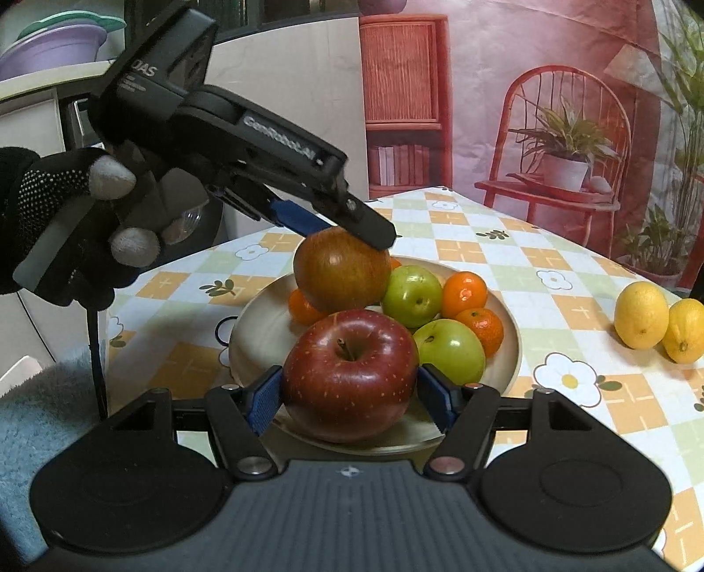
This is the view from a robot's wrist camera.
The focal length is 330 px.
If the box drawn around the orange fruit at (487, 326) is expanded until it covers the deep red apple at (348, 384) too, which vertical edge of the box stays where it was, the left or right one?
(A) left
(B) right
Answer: B
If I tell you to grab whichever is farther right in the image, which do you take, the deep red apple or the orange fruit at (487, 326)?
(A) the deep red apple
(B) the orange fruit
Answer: B
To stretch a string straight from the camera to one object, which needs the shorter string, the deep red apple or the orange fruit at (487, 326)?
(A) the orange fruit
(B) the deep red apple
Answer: B
